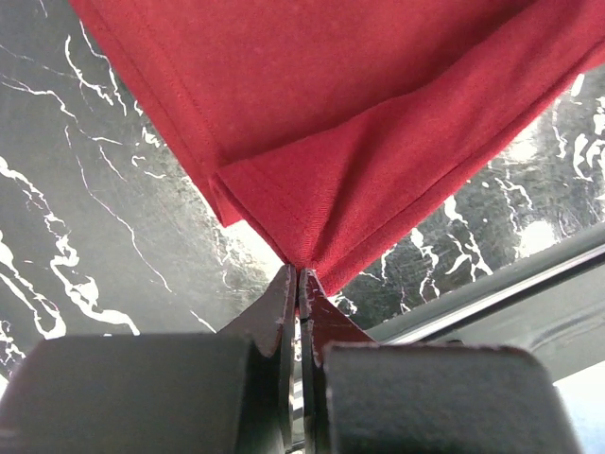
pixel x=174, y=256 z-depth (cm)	27.0
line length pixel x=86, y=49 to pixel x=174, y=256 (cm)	14.1
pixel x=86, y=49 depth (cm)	21.1
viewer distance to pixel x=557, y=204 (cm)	29.6
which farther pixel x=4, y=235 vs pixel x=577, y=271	pixel x=577, y=271
